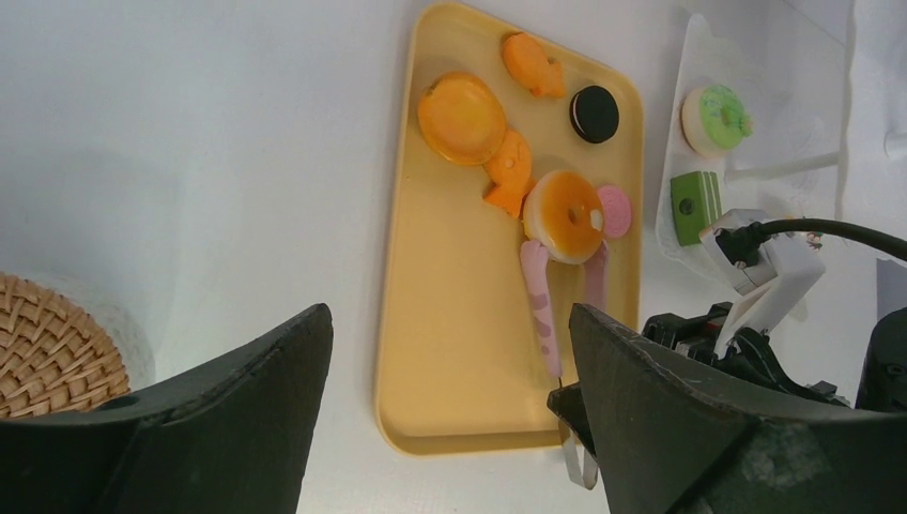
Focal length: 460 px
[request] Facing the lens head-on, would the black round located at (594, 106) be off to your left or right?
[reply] left
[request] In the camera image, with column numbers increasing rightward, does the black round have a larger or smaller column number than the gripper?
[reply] larger
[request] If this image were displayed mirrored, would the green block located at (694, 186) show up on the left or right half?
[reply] left
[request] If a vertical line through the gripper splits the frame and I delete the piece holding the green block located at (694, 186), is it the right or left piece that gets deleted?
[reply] right
